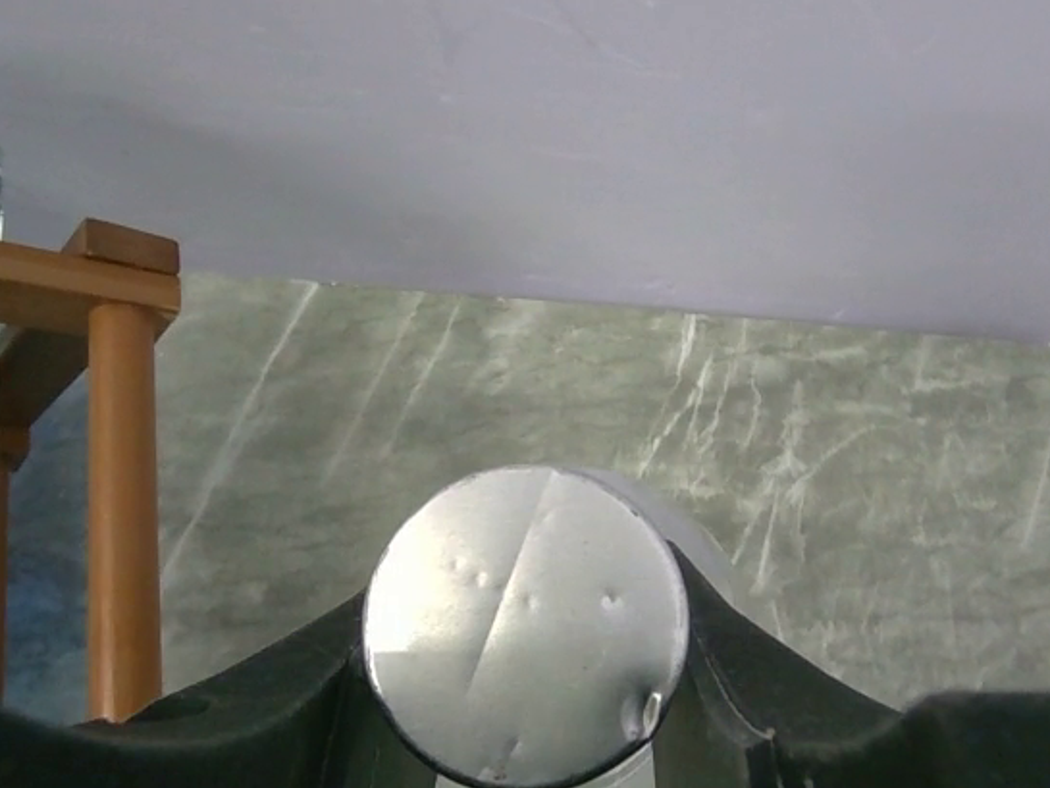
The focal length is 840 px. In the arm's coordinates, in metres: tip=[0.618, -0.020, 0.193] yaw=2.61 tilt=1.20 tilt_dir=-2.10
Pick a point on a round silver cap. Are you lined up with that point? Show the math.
Round silver cap: at (526, 613)
Spot straight below the gripper: (573, 648)
Error right in the picture ≈ 0.001 m
Error up in the picture ≈ -0.020 m, ignoring height (the point only appears above the landing spot because of the viewpoint)
Picture right, in the arm's axes = (cos(yaw), sin(yaw)) = (cos(2.61), sin(2.61)) = (-0.862, 0.507)
Picture up, in the arm's axes = (-sin(yaw), cos(yaw)) = (-0.507, -0.862)
Move = error right × picture right + error up × picture up = 0.001 × (-0.862, 0.507) + (-0.020) × (-0.507, -0.862) = (0.009, 0.018) m
New position = tip + move = (0.618, -0.020) + (0.009, 0.018) = (0.627, -0.002) m
Distance to move = √(0.009² + 0.018²) = 0.02012 m
Lined up (within 0.02 m)? 0.02012 ≥ 0.02, so no
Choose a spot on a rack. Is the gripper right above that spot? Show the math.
Rack: at (122, 490)
Spot straight below the gripper: (573, 648)
Error right in the picture ≈ -0.088 m
Error up in the picture ≈ 0.015 m
Picture right, in the arm's axes = (cos(yaw), sin(yaw)) = (cos(2.61), sin(2.61)) = (-0.862, 0.507)
Picture up, in the arm's axes = (-sin(yaw), cos(yaw)) = (-0.507, -0.862)
Move = error right × picture right + error up × picture up = -0.088 × (-0.862, 0.507) + 0.015 × (-0.507, -0.862) = (0.068, -0.058) m
New position = tip + move = (0.618, -0.020) + (0.068, -0.058) = (0.686, -0.078) m
Distance to move = √(0.068² + (-0.058)²) = 0.089 m
Lined up (within 0.02 m)? 0.089 ≥ 0.02, so no
